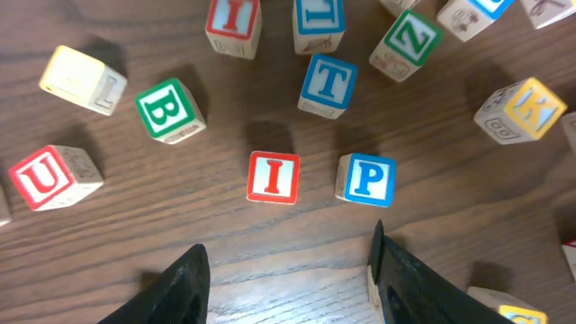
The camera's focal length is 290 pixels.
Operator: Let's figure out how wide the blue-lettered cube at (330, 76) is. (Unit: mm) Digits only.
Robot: 30
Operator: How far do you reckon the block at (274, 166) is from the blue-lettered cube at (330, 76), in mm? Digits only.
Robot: 66
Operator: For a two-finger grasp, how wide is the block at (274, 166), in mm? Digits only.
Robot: 30
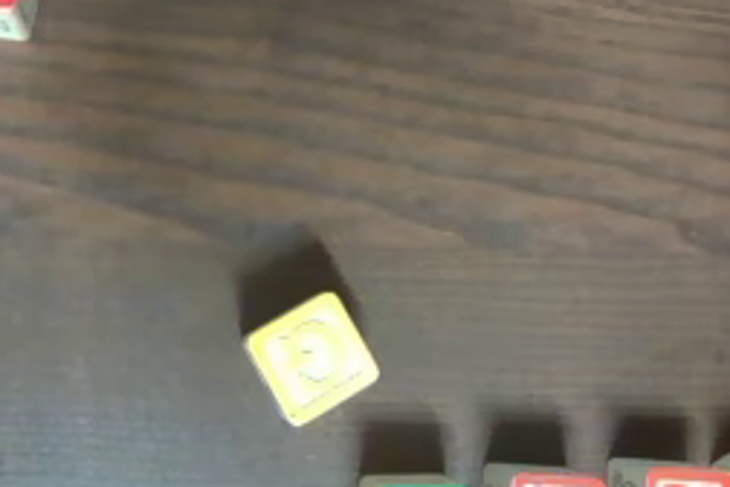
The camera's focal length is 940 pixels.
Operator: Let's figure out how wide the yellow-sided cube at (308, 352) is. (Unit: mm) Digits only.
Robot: 31
